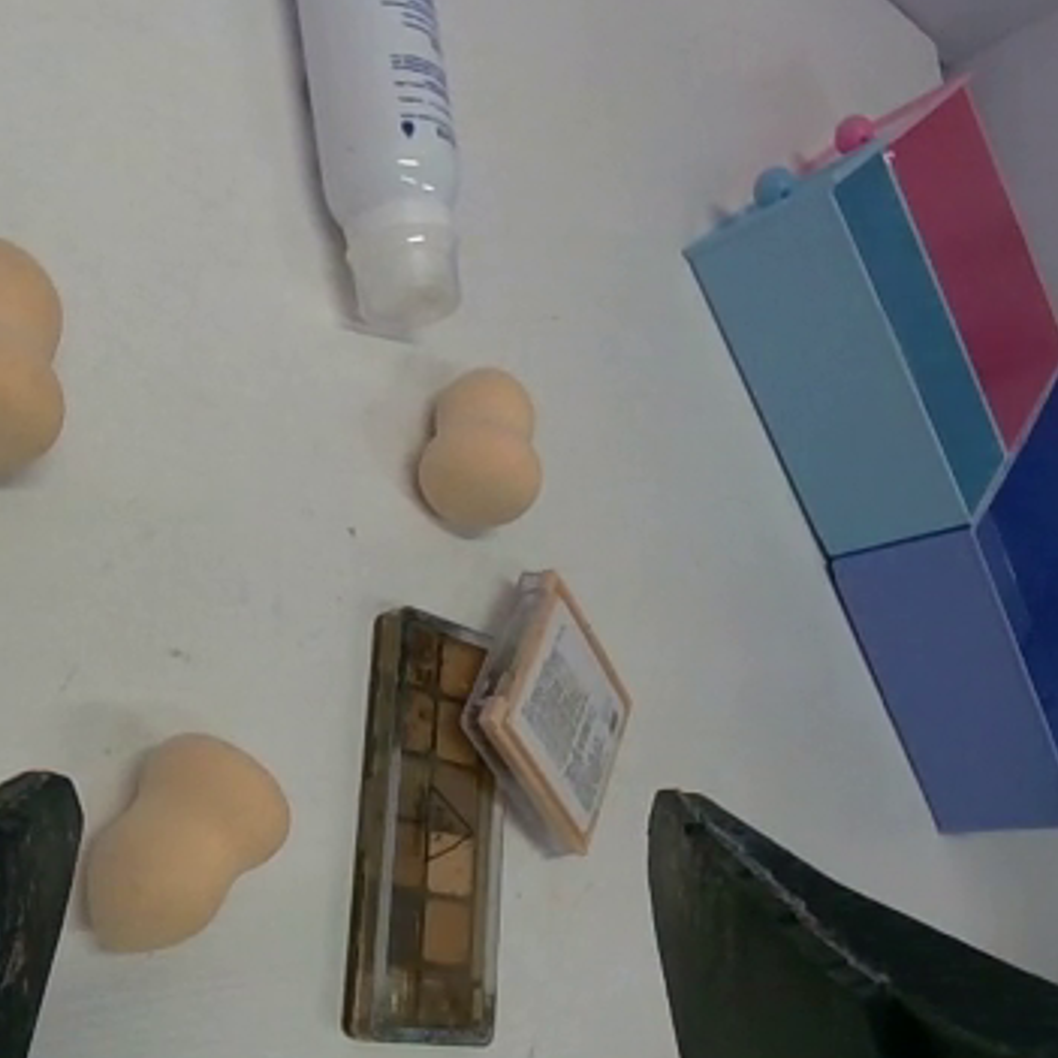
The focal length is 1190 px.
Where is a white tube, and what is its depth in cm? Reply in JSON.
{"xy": [372, 28], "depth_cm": 35.6}
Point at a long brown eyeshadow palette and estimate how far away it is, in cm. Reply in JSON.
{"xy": [432, 806], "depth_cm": 36.3}
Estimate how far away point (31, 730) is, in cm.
28.5
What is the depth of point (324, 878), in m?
0.339
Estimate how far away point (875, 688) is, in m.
0.597
